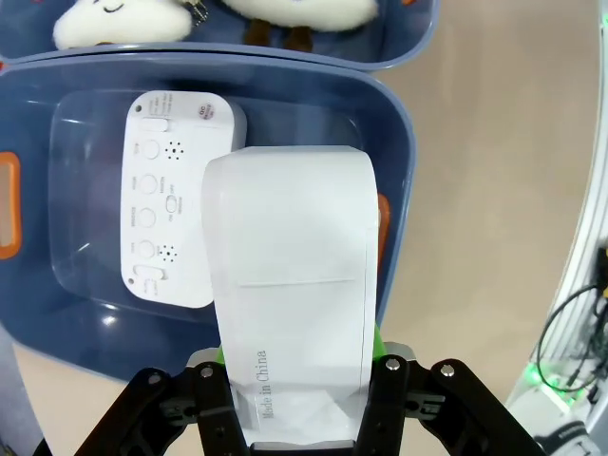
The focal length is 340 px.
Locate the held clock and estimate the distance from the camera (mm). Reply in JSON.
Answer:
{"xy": [291, 294], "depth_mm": 91}

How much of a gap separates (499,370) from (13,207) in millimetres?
481

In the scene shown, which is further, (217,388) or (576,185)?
(576,185)

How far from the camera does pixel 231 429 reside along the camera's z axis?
0.077 metres

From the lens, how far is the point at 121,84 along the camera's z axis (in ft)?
0.687

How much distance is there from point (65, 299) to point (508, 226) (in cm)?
40.2

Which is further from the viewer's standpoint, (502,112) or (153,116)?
(502,112)

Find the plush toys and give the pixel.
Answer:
(300, 9)

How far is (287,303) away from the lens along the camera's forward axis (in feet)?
0.300

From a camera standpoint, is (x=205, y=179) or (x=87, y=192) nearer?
(x=205, y=179)

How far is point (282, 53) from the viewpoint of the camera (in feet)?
0.476

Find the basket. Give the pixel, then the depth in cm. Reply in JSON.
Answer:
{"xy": [399, 142], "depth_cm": 16.7}

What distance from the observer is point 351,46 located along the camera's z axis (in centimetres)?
22.4

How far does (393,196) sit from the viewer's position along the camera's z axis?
0.176 m

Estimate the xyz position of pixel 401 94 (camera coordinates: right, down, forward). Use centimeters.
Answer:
(7.4, -10.5, 24.0)

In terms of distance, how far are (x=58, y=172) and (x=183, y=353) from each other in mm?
187

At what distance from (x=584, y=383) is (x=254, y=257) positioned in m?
0.726

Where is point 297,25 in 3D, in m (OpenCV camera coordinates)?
(-0.004, -0.140, 0.204)

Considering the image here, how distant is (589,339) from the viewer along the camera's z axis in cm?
47.6

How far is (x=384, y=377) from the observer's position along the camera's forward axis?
98mm
